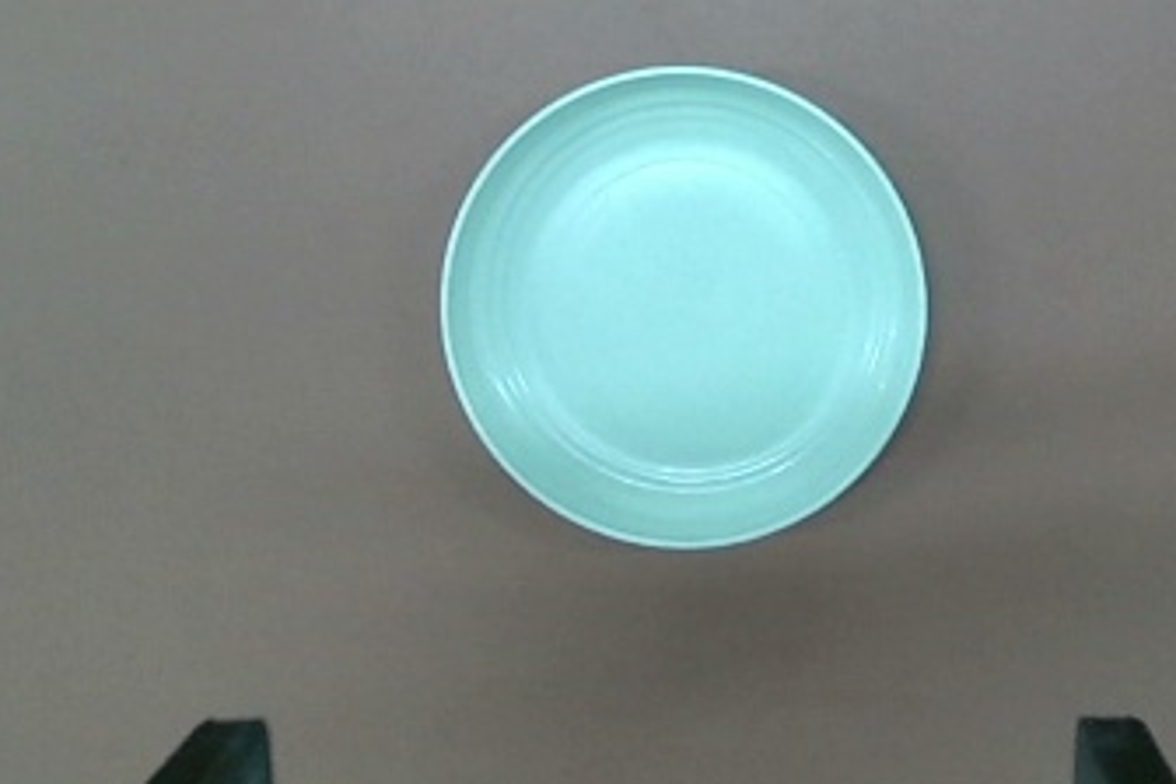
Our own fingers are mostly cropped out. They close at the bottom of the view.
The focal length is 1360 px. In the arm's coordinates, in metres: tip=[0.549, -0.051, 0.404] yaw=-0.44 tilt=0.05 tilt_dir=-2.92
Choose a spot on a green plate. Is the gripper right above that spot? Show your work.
Green plate: pixel (687, 264)
Where the gripper would land: (781, 268)
Offset right in the image ~ -0.039 m
Offset up in the image ~ 0.003 m
Image right, in the arm's axes = (cos(yaw), sin(yaw)) = (cos(-0.44), sin(-0.44)) = (0.905, -0.426)
Image up, in the arm's axes = (-sin(yaw), cos(yaw)) = (0.426, 0.905)
Move = offset right * image right + offset up * image up = -0.039 * (0.905, -0.426) + 0.003 * (0.426, 0.905) = (-0.034, 0.019) m
Target = tip + move = (0.549, -0.051) + (-0.034, 0.019) = (0.515, -0.032) m
Distance to move = sqrt((-0.034)**2 + 0.019**2) = 0.039 m
Lined up (within 0.02 m)? 0.039 >= 0.02, so no
